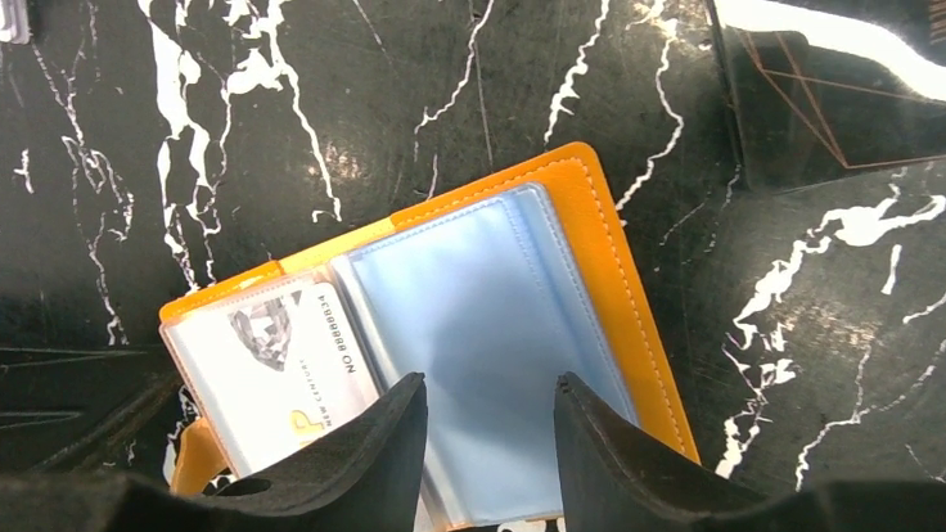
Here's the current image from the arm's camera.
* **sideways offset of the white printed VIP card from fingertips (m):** left 0.067
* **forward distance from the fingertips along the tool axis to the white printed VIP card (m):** 0.018
